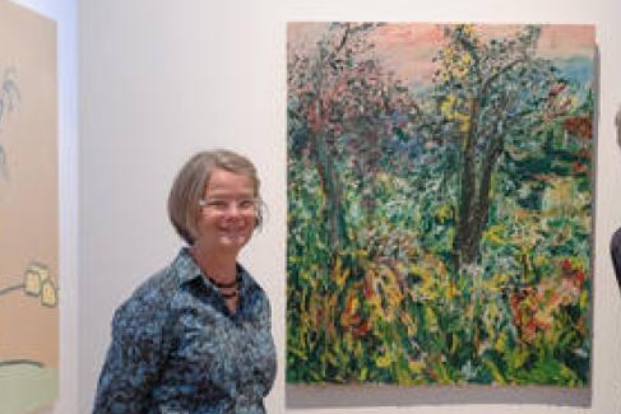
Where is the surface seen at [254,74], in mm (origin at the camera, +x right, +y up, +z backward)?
(-169, 404, -2715)

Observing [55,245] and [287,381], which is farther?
[55,245]

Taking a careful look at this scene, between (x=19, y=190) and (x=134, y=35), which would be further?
(x=19, y=190)

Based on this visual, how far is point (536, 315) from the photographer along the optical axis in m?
2.62

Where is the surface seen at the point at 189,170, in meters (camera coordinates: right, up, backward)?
(-0.27, 0.08, -1.96)

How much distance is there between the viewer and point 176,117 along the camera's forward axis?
273cm

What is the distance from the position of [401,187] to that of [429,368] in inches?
22.2

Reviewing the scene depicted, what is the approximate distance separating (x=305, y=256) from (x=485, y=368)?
2.14 feet

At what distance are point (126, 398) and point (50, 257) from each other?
4410mm

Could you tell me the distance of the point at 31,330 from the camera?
581 cm

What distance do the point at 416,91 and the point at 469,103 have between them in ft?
0.55

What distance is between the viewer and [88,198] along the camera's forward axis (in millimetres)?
2754

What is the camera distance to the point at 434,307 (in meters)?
2.63

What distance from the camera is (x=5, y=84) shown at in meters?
5.58

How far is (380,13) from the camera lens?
270 centimetres

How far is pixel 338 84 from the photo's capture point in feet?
8.73

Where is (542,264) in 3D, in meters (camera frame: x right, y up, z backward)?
(0.71, -0.17, -2.61)

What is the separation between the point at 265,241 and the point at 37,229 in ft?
12.0

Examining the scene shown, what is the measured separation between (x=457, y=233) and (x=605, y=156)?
0.52 metres

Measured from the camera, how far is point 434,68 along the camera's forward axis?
2.64m
